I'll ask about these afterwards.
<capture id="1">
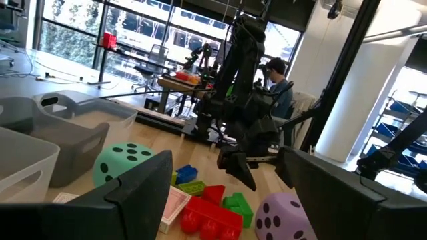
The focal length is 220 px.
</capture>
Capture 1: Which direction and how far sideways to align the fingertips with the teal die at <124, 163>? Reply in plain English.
The horizontal offset in the image from the tool tip to the teal die at <124, 163> is 0.152 meters to the left.
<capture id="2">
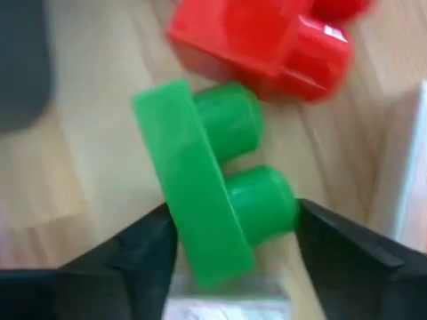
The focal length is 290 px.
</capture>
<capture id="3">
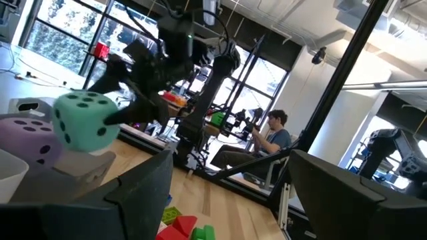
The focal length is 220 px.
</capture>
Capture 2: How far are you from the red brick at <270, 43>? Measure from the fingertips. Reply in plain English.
The straight-line distance between the gripper tips and the red brick at <270, 43> is 0.060 meters.
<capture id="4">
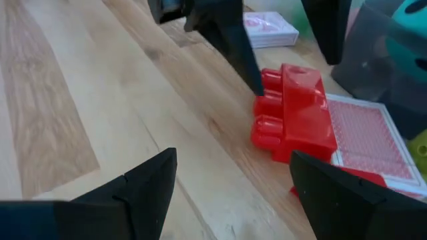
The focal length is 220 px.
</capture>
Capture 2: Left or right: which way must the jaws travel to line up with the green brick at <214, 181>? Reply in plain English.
Aligning the TCP with the green brick at <214, 181> requires a shift to the left.
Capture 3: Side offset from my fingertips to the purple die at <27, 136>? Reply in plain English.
Measured sideways from the fingers, the position of the purple die at <27, 136> is 0.317 meters to the left.
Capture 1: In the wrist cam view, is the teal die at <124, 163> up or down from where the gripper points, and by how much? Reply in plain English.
The end-effector-frame vertical offset from the gripper line to the teal die at <124, 163> comes out to 0.118 meters down.
